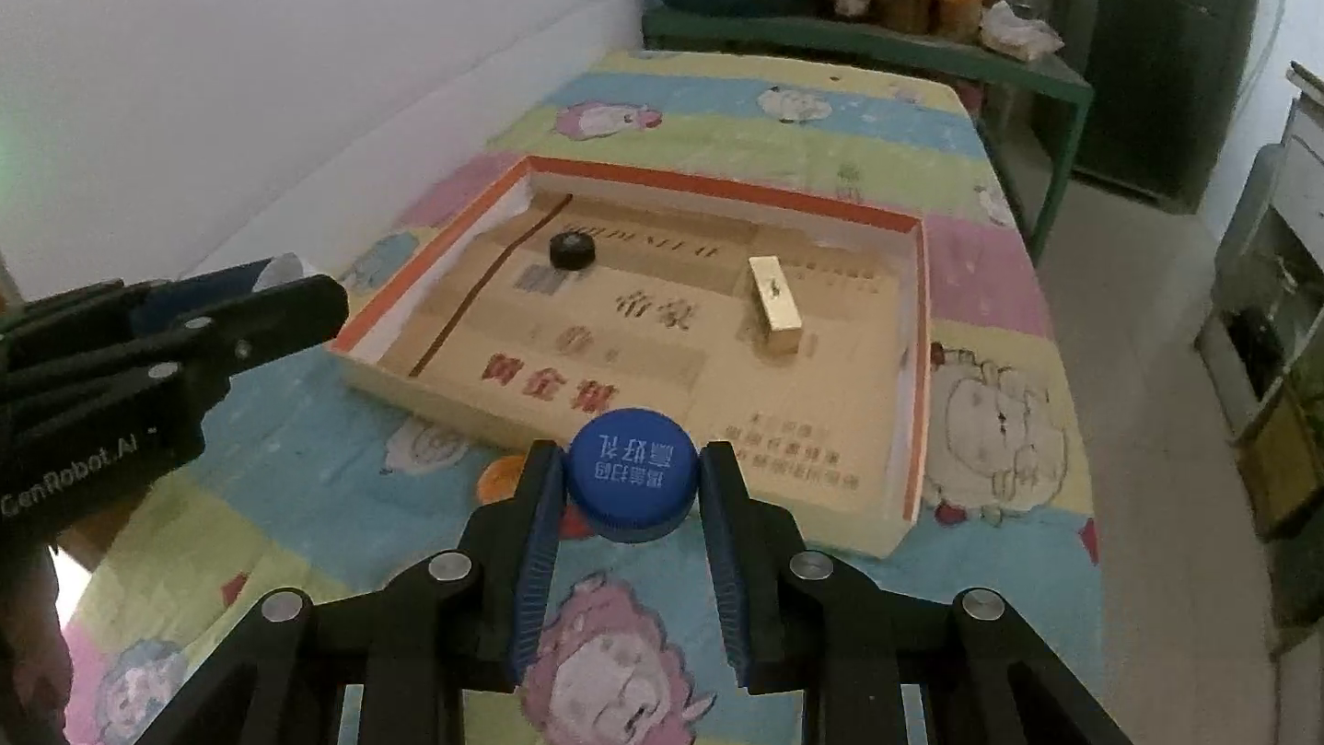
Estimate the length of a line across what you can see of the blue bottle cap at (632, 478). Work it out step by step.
Actual size ≈ 3.0 cm
Endpoints: (632, 408), (632, 541)
Apparent size = 541 - 408 = 133 px
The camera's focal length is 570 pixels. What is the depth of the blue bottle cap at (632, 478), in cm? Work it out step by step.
Distance = focal length · actual size / apparent size = 570 · 3.0 / 133 = 12.9 cm
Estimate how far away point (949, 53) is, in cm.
75.9
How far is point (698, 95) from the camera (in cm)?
60.9
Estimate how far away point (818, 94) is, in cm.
60.7
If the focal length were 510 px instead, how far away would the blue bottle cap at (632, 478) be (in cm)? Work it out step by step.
Distance = focal length · actual size / apparent size = 510 · 3.0 / 133 = 11.5 cm
